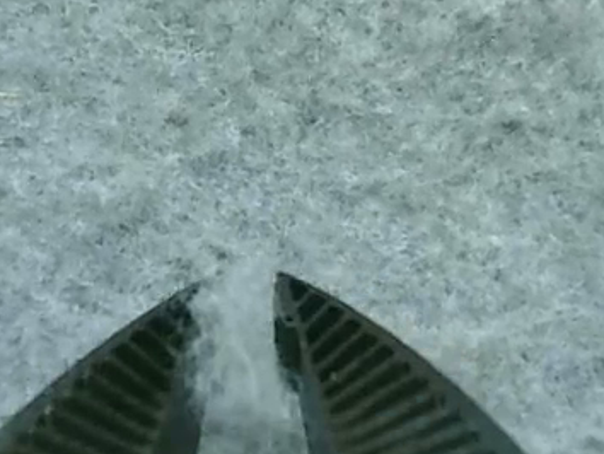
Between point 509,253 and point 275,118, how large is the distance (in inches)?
1.85

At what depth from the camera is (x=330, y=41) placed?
138mm

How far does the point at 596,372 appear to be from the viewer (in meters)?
0.135

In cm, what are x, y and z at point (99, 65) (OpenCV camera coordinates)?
(-3.7, -2.9, 13.8)

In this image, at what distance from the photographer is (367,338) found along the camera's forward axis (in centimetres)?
11.5

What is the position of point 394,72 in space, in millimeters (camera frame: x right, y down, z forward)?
(17, -28, 137)

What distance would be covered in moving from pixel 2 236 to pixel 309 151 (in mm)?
57

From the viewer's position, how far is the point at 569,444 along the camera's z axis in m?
0.135

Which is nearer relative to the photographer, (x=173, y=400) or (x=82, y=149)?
(x=173, y=400)

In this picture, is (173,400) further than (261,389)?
No

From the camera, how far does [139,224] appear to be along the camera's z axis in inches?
5.39

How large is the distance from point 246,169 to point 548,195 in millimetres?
53

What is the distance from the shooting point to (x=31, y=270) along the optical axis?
13.7 centimetres

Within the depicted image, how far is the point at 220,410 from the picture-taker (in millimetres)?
136

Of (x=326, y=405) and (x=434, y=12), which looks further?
(x=434, y=12)

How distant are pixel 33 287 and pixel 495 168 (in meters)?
0.085

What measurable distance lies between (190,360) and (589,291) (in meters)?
0.069

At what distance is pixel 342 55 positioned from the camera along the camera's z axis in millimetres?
137

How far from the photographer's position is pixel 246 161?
5.40 inches

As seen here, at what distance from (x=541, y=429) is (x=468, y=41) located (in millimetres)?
68

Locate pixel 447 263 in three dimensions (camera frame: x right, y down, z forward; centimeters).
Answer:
(2.5, 0.6, 13.6)
